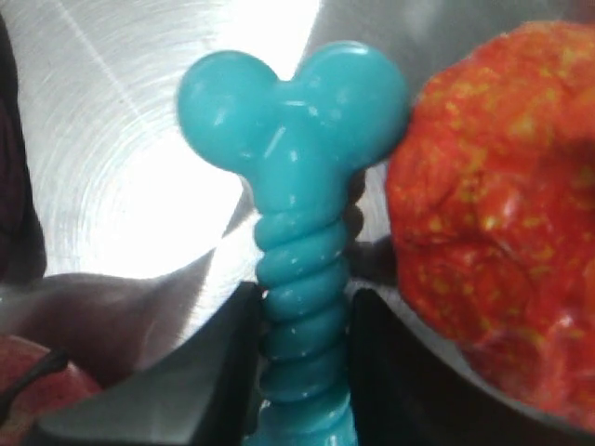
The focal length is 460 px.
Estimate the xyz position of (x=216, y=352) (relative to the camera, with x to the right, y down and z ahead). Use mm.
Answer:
(-14, 26, 80)

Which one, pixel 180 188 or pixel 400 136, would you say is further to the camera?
pixel 180 188

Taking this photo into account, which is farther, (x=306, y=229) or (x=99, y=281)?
(x=99, y=281)

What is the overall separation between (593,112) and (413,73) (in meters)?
0.058

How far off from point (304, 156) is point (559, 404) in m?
0.072

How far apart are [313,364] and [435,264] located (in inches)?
1.45

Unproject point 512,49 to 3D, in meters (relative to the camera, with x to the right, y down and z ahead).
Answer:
(0.043, -0.031, 0.092)

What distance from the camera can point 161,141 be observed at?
0.133 metres

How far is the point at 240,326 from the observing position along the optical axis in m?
0.091

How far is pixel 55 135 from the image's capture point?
13.4 cm

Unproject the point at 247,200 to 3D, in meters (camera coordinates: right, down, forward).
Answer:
(-0.014, -0.001, 0.133)

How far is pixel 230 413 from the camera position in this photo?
2.94 inches

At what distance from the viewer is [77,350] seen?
0.136 metres

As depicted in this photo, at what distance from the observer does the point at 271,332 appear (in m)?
0.110

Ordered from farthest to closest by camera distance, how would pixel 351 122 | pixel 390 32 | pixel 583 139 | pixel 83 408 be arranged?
pixel 390 32 → pixel 351 122 → pixel 583 139 → pixel 83 408

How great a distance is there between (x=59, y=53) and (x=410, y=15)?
101 millimetres

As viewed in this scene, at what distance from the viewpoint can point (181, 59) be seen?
13.2cm

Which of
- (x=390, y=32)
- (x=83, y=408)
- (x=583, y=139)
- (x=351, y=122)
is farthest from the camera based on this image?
(x=390, y=32)

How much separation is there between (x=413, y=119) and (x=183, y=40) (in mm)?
70

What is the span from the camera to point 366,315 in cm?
10.0

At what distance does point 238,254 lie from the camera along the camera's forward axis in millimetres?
134

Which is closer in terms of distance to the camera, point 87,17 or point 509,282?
point 509,282

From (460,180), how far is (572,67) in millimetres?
28
